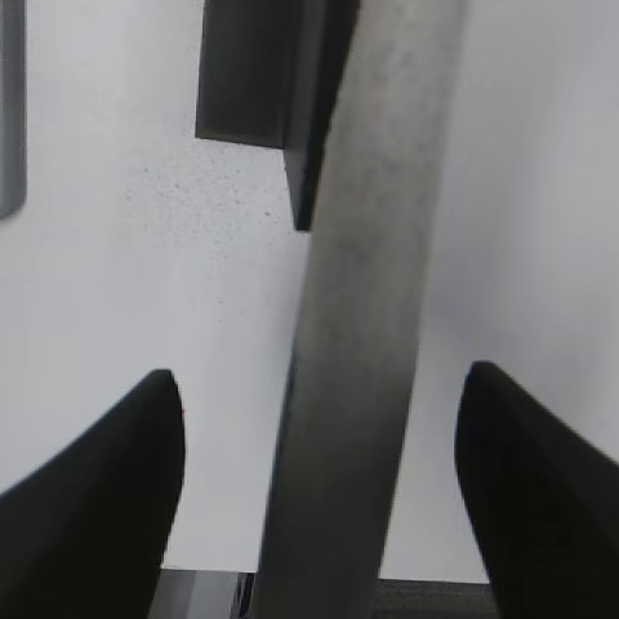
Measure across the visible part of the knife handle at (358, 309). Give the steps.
Real size ~ 1.7 cm
Edge pixels: (301, 300), (418, 319)
Size in pixels = sqrt((418 - 301)**2 + (319 - 300)**2) = 119 px
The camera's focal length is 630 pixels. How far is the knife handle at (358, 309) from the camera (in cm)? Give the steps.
Distance = focal length * real size / size in pixels = 630 * 1.7 / 119 = 9.0 cm
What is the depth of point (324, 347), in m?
0.088
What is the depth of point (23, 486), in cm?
8.0
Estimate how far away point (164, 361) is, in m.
0.239
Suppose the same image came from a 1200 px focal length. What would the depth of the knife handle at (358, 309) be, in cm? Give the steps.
Distance = focal length * real size / size in pixels = 1200 * 1.7 / 119 = 17.1 cm
